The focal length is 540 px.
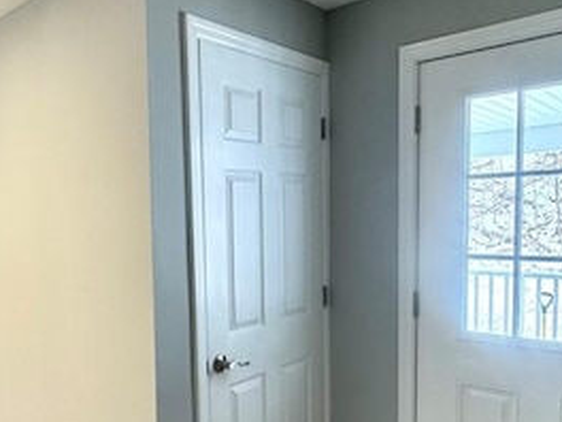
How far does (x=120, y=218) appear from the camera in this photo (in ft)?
5.54

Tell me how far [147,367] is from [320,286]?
36.9 inches

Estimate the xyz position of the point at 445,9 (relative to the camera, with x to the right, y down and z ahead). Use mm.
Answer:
(582, -723, 2154)

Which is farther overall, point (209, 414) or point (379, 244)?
point (379, 244)

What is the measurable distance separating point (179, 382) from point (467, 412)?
1120 mm

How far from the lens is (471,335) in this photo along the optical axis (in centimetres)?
207

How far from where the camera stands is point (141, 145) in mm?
1638

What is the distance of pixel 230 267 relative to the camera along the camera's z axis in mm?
1881

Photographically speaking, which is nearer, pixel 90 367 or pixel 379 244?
pixel 90 367

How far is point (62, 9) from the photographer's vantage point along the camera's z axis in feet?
6.32

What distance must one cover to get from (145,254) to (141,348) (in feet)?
0.99

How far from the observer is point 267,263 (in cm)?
205

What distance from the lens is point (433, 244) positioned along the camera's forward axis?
7.06 ft

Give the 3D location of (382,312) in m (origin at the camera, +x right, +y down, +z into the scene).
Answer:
(0.40, 0.43, 2.26)

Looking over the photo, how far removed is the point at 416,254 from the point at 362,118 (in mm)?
598

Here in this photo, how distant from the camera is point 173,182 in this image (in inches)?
66.3

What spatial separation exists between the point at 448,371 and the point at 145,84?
1528 mm

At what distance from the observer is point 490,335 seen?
2.04 metres

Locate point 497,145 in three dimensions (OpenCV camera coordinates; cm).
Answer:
(74, -21, 205)

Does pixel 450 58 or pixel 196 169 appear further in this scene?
pixel 450 58

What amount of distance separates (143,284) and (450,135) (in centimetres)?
126
